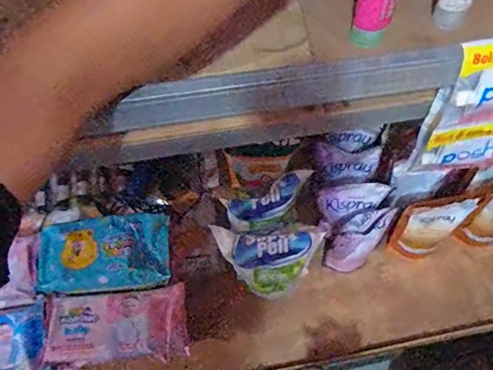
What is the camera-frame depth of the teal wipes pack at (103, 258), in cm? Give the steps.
Edges: (36, 259), (169, 249)
True size parallel to the image plane: about 19.9 cm
Apparent size = sqrt((169 - 36)^2 + (259 - 249)^2) = 133 px
Focal length: about 440 px
Distance from the camera = focal length * true size / apparent size = 440 * 19.9 / 133 = 65.8 cm
